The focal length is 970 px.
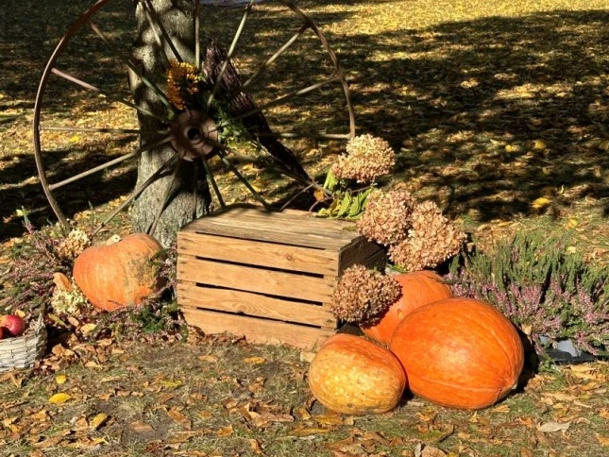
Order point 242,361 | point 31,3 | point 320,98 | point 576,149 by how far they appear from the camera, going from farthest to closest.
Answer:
point 31,3, point 320,98, point 576,149, point 242,361

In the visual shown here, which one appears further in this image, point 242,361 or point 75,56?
point 75,56

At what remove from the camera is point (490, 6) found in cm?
1875

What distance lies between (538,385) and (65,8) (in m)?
16.2

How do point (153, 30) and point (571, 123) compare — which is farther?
point (571, 123)

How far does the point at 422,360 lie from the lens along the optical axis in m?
4.49

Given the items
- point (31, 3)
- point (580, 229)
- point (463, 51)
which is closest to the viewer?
point (580, 229)

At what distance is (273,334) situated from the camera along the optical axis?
16.7 ft

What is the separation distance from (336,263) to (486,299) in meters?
0.85

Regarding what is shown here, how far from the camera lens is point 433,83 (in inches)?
458

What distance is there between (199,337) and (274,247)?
68 centimetres

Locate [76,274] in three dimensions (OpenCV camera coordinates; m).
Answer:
(-1.28, 0.26, 5.43)

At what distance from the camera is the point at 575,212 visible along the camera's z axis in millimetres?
7098

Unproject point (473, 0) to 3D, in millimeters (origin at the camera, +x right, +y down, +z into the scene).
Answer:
(3445, -4649, 19827)

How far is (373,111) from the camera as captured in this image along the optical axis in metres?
10.3

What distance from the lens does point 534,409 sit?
4468 millimetres

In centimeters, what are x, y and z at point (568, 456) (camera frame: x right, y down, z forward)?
(110, 95, 408)

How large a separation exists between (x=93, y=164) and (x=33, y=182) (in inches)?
26.3

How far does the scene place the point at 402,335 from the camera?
15.2ft

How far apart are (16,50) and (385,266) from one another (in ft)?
34.7

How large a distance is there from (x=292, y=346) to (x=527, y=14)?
44.7 ft

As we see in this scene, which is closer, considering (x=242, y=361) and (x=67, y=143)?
(x=242, y=361)

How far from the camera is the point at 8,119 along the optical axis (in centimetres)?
1049
